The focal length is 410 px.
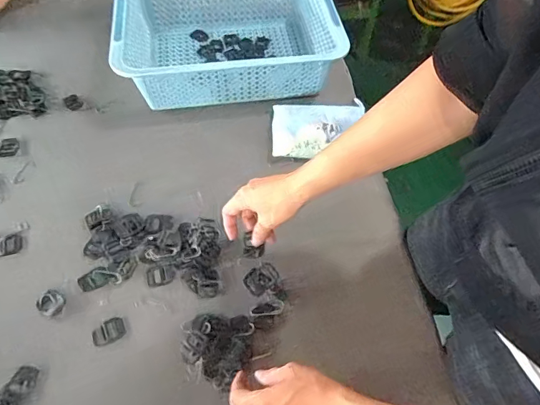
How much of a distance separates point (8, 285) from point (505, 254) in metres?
0.607

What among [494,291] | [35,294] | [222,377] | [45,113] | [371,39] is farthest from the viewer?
[371,39]

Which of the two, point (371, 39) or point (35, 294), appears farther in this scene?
point (371, 39)

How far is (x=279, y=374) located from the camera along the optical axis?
17.16 inches

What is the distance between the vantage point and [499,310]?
365mm

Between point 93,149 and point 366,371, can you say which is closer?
point 366,371

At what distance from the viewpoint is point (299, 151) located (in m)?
0.688

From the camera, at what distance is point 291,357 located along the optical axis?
54.5cm

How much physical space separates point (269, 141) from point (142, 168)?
0.216 metres

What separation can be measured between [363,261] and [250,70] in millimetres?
361

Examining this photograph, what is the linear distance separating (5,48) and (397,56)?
152.6cm

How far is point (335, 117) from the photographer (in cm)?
71.6

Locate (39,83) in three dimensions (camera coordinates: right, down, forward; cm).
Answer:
(-42.6, -22.1, 78.5)

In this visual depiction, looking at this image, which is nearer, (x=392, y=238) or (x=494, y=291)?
(x=494, y=291)

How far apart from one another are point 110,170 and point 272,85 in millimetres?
310

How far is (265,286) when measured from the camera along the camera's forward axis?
1.808ft

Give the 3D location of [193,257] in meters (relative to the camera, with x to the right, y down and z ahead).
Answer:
(-0.106, 0.076, 0.599)

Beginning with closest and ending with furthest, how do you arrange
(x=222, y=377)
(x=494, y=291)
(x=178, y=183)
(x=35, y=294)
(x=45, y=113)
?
(x=494, y=291), (x=222, y=377), (x=35, y=294), (x=178, y=183), (x=45, y=113)

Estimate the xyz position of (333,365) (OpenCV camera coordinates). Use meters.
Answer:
(0.081, 0.207, 0.539)

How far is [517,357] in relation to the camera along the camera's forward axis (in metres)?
0.359

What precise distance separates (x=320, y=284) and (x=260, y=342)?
116 mm

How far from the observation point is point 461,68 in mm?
325

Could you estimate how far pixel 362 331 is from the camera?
1.845ft
